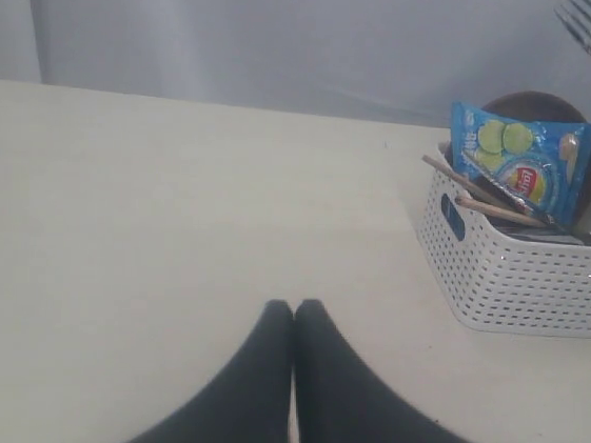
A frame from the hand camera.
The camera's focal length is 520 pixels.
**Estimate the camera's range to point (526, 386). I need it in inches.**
14.1 in

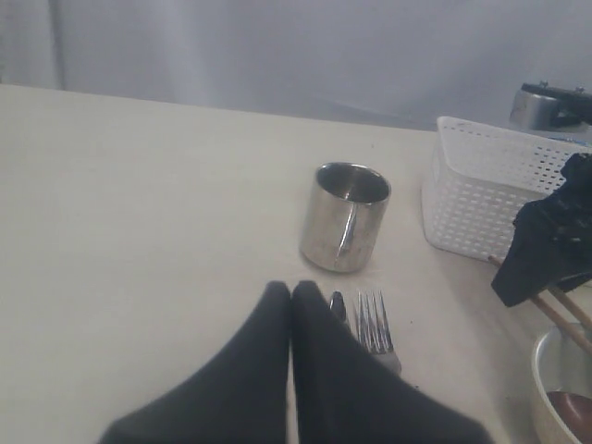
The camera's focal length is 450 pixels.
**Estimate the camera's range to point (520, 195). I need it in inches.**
16.0 in

